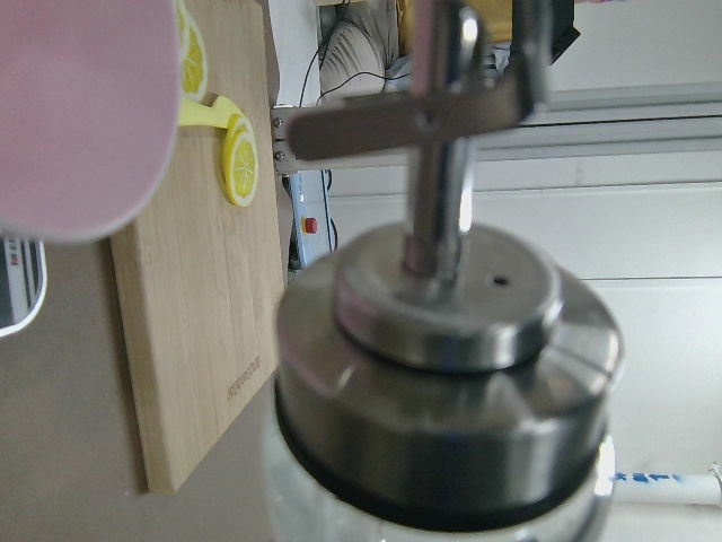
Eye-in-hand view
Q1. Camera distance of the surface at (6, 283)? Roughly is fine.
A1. 19 cm

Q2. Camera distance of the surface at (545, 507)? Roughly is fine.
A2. 14 cm

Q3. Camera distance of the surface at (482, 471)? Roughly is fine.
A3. 13 cm

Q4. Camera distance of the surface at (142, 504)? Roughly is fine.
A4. 30 cm

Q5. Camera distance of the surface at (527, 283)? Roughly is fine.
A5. 15 cm

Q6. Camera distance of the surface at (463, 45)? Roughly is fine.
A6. 12 cm

